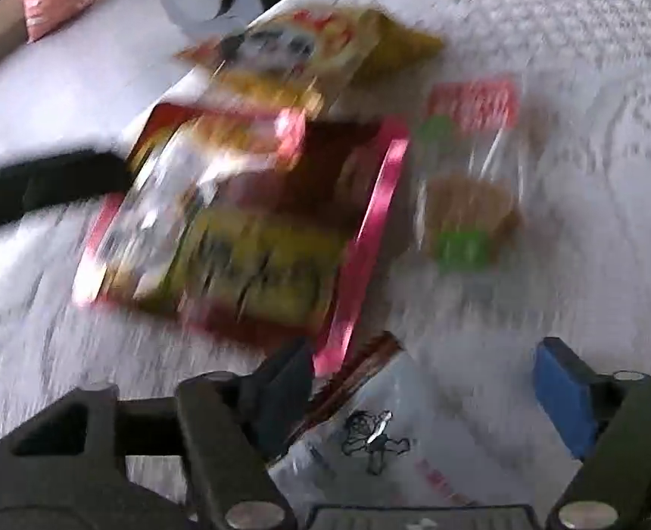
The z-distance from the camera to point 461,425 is 15.3 cm.
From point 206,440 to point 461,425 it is 9.6 cm.
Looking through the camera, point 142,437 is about 8.8 cm away.
